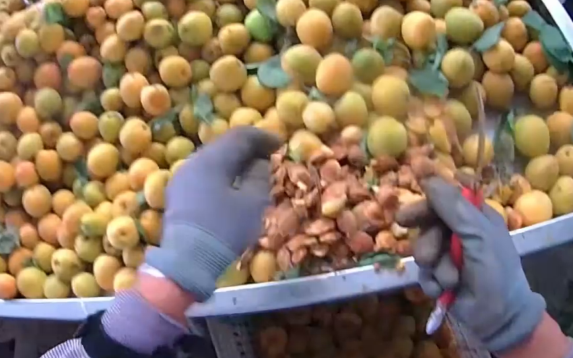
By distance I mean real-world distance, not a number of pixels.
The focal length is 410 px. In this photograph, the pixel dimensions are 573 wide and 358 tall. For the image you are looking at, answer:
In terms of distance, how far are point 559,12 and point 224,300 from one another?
56.5 centimetres

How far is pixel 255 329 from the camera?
71.4 cm

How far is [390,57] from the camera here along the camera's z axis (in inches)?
18.44

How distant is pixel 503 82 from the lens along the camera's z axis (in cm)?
43.2

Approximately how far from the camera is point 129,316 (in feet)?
0.754

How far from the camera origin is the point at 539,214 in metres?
0.373

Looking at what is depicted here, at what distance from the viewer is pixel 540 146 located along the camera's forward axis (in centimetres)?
40.2

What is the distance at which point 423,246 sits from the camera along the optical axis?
11.34 inches

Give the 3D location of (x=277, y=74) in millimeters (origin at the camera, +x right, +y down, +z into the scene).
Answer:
(-10, -130, 495)

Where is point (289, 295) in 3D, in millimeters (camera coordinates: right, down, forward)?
(5, 114, 386)

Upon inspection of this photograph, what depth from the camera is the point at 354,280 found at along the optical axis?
0.375m

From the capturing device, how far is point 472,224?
26.7cm

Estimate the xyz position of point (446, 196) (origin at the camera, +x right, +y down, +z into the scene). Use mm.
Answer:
(117, 13, 280)
